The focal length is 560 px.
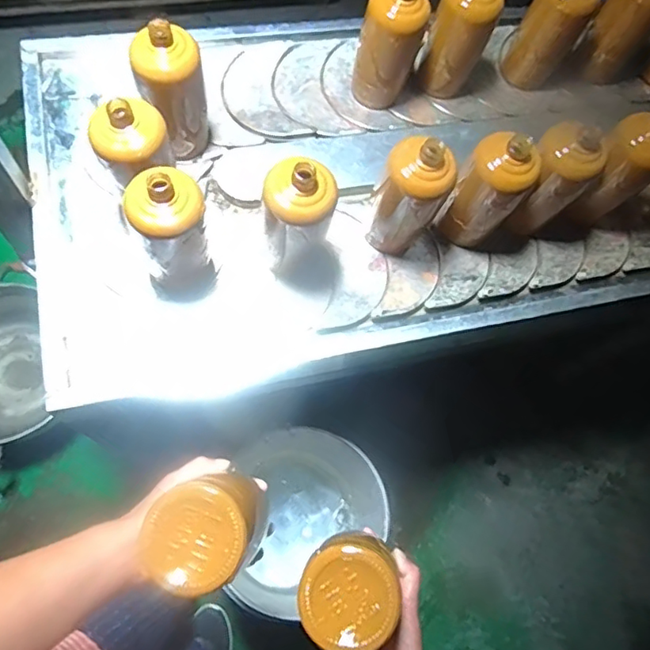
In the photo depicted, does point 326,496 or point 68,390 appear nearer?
point 68,390

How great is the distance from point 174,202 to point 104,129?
11.2 centimetres

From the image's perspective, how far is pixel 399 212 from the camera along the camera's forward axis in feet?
2.263

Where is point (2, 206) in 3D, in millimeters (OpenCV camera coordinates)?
(-383, -141, 662)

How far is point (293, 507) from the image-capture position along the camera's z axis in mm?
1212

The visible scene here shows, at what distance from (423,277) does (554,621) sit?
3.062ft

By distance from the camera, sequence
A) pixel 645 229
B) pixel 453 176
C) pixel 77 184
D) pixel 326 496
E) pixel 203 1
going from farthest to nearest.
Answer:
1. pixel 203 1
2. pixel 326 496
3. pixel 645 229
4. pixel 77 184
5. pixel 453 176

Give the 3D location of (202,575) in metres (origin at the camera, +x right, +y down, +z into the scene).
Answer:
(-0.086, 0.175, 0.398)

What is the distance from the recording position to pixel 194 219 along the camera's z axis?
1.884ft

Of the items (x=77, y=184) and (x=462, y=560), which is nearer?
(x=77, y=184)

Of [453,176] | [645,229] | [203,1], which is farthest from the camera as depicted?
[203,1]

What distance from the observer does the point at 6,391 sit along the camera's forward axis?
1205 mm

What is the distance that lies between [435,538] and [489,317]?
2.438 ft

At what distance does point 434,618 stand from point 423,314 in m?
0.809

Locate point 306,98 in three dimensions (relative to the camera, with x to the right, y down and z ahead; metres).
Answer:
(-0.027, -0.338, 0.833)

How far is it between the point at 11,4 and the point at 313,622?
167.8 cm

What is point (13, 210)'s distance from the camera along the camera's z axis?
672mm

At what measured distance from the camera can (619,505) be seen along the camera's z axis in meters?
1.350

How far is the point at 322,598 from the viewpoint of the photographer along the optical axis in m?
0.425

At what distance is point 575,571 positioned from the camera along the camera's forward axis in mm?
1296

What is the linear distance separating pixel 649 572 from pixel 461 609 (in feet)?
1.522

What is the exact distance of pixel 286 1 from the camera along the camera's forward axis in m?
1.688

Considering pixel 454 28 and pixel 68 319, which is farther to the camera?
pixel 454 28
